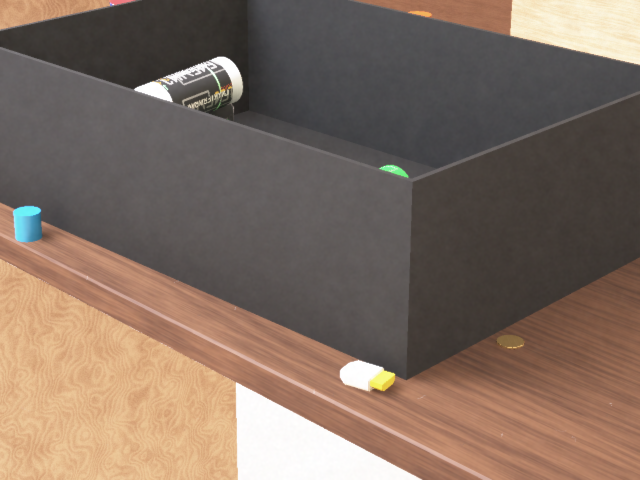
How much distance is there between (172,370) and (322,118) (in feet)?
2.031

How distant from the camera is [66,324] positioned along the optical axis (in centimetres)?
200.9

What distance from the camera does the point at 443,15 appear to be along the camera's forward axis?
477.8 cm

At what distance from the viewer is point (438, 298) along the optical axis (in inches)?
45.80

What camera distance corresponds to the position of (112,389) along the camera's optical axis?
2.105 m

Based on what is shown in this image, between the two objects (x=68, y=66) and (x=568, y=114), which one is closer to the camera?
(x=568, y=114)

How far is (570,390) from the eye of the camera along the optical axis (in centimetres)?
114.8

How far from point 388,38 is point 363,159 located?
0.139 metres

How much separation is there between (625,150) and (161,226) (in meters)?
0.430

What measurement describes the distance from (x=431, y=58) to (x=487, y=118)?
0.094 meters

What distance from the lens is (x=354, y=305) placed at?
3.870 feet

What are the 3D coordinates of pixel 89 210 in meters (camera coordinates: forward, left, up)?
(1.406, 0.224, 0.029)

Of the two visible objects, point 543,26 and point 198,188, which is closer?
point 198,188

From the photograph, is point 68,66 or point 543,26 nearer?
point 68,66

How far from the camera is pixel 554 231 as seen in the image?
126.5cm

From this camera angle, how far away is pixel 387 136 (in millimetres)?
1649

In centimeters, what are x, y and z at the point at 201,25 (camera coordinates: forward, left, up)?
(170.5, 14.0, 25.3)
